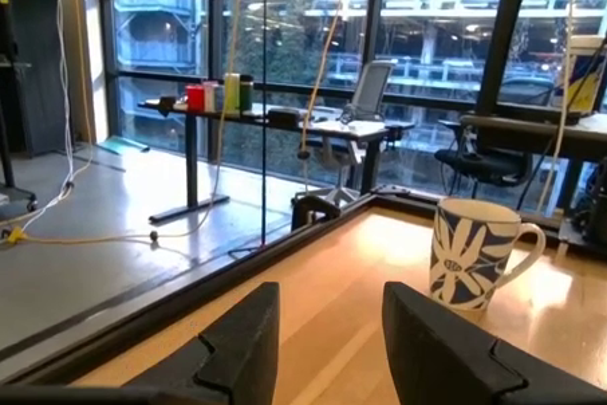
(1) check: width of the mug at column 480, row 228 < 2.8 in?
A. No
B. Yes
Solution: A.
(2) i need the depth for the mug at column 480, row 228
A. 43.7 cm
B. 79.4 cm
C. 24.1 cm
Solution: A.
